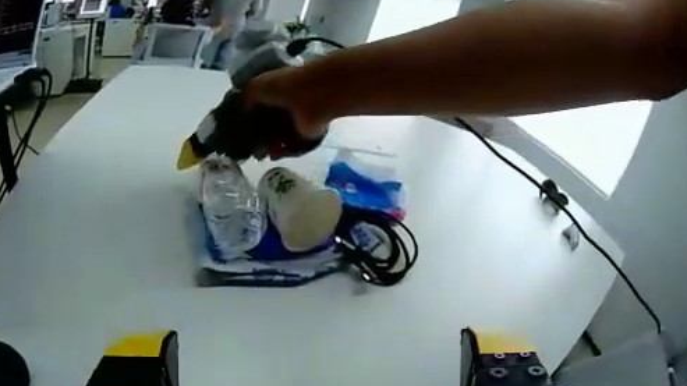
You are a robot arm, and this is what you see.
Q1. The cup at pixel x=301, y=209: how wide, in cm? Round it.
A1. 9 cm

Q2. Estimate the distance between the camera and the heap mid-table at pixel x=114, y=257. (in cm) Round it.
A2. 24 cm

